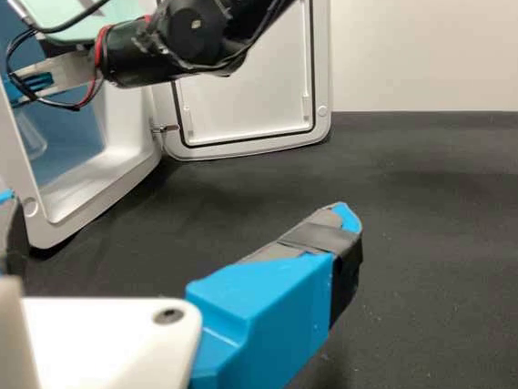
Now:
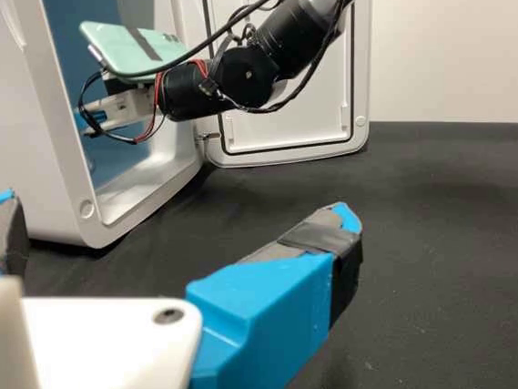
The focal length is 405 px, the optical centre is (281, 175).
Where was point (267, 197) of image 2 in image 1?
[229, 189]
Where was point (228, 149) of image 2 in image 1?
[187, 142]
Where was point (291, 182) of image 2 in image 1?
[254, 174]
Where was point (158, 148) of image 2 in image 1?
[112, 141]
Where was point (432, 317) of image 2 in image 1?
[396, 303]
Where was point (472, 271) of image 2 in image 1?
[434, 255]
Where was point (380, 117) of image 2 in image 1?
[342, 107]
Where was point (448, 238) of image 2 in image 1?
[410, 224]
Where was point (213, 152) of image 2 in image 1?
[172, 145]
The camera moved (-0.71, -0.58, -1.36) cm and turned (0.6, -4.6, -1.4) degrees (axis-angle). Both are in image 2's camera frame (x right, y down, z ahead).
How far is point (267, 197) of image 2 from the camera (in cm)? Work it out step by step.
In image 1: (229, 189)
Lens distortion: small
Corrected for the turn = (229, 189) rotated by (-0.6, 4.6, 1.4) degrees = (261, 192)
Parallax in x = 261 − 267 = -6 px, too small to triangulate
Estimated depth ≈ 54.2 cm
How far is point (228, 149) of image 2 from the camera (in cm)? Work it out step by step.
In image 1: (187, 142)
Lens distortion: small
Corrected for the turn = (187, 142) rotated by (-0.6, 4.6, 1.4) degrees = (222, 145)
Parallax in x = 222 − 228 = -6 px, too small to triangulate
Estimated depth ≈ 63.9 cm
